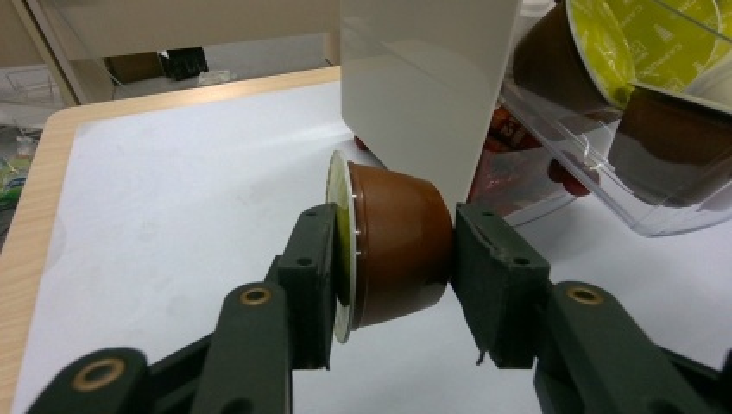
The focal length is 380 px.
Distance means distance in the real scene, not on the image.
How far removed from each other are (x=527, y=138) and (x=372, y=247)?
17.1 cm

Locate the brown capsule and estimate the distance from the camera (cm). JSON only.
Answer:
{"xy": [397, 247], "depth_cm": 8.9}

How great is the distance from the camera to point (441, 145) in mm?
206

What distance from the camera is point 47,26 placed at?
47.69 inches

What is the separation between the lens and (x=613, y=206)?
0.136m

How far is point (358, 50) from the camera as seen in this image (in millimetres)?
256

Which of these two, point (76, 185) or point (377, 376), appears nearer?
point (377, 376)

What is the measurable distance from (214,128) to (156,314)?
0.197m

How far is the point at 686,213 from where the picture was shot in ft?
0.395

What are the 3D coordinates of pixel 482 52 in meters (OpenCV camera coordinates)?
(0.050, -0.066, 0.159)

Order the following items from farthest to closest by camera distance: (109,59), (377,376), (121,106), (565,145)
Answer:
(109,59) → (121,106) → (377,376) → (565,145)

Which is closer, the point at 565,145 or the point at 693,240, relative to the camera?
the point at 565,145

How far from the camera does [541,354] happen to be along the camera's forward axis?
2.86 inches

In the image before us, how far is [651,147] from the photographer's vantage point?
121 mm

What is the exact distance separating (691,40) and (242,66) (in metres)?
2.224

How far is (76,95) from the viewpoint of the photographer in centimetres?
137.0

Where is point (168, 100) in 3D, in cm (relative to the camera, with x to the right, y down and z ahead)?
(-22.5, -12.1, 42.3)

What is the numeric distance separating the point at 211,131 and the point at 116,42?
134.7cm
